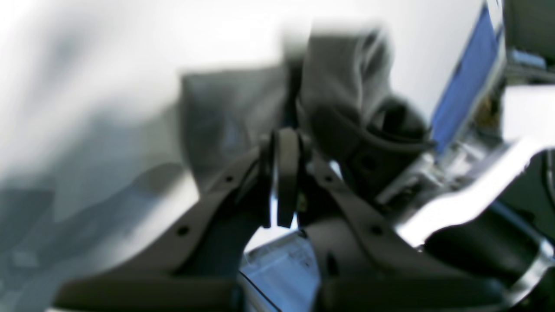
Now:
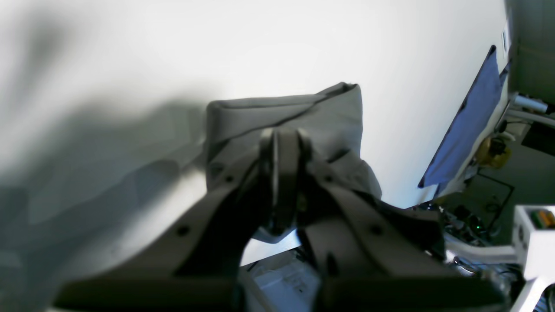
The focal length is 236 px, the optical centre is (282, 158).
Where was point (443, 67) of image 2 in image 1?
[430, 26]
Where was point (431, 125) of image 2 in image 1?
[421, 92]
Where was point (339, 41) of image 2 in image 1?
[296, 7]
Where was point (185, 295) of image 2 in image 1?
on the gripper
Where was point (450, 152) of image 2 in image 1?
[445, 117]
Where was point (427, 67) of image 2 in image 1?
[410, 28]
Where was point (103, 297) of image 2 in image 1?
on the gripper
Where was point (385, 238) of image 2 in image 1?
on the gripper
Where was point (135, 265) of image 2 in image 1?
on the gripper
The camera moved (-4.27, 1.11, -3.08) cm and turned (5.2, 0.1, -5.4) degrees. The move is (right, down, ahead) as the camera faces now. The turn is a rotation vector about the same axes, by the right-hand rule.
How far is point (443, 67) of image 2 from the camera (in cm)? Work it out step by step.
Match in image 1: (430, 26)
Lens distortion: small
Corrected for the turn = (430, 26) rotated by (-5.2, -0.1, 5.4) degrees = (434, 67)
Parallax in x = 434 - 443 = -9 px, too small to triangulate
Depth ~ 53.9 cm
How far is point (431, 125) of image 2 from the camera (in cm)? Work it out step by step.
Match in image 1: (421, 92)
Lens distortion: small
Corrected for the turn = (421, 92) rotated by (-5.2, -0.1, 5.4) degrees = (422, 128)
Parallax in x = 422 - 431 = -9 px, too small to triangulate
Depth ~ 63.5 cm
